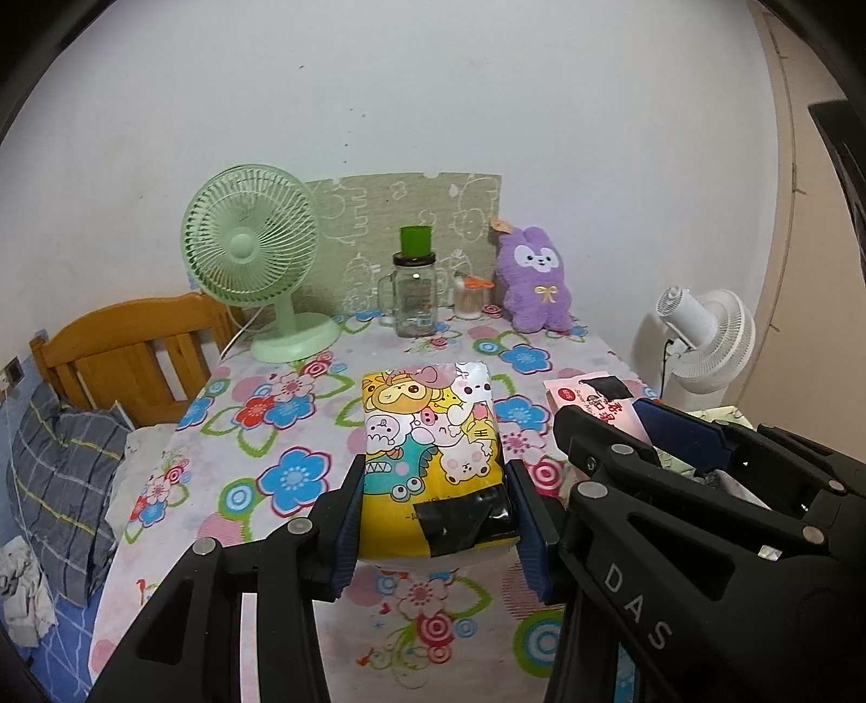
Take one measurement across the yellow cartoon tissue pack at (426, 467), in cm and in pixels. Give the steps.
True size ≈ 4.3 cm
Opposite edges: (365, 472), (500, 462)
Size in the image = sqrt((500 - 365)^2 + (472 - 462)^2) = 135 px
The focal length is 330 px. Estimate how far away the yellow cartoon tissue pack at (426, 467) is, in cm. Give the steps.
Depth = focal length * true size / size in the image = 330 * 4.3 / 135 = 10.5 cm
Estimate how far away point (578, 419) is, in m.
0.12
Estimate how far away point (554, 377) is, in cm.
46.6
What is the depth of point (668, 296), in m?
0.64
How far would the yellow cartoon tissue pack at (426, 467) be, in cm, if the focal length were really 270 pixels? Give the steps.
Depth = focal length * true size / size in the image = 270 * 4.3 / 135 = 8.6 cm
